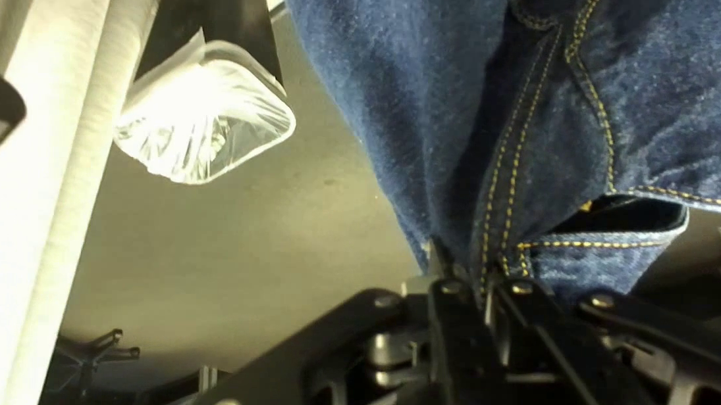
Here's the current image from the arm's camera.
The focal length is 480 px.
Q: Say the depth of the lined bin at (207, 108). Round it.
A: 1.2 meters
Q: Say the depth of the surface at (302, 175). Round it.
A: 2.2 meters
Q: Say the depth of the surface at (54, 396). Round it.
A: 3.4 meters
